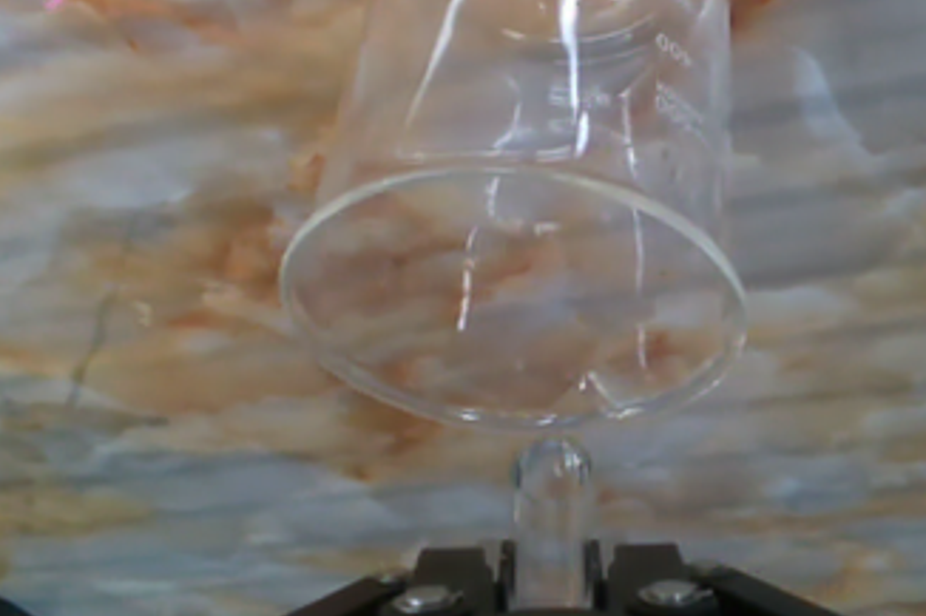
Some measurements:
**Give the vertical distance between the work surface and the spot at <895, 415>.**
0.0 centimetres

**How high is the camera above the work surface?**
26.7 centimetres

